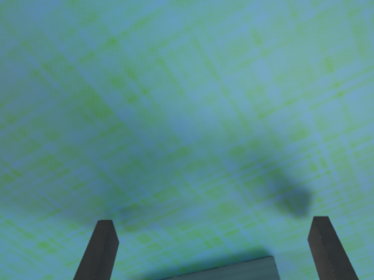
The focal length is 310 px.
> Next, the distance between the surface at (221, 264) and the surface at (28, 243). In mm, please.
Best guess: 93mm.
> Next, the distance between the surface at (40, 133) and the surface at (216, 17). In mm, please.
Best guess: 73mm.
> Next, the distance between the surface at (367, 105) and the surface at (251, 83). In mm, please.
Best guess: 43mm.
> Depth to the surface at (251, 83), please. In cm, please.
Roughly 10.1cm.
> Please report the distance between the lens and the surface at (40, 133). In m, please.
It's about 0.113m away.
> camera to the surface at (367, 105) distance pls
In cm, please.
10.6cm, roughly.
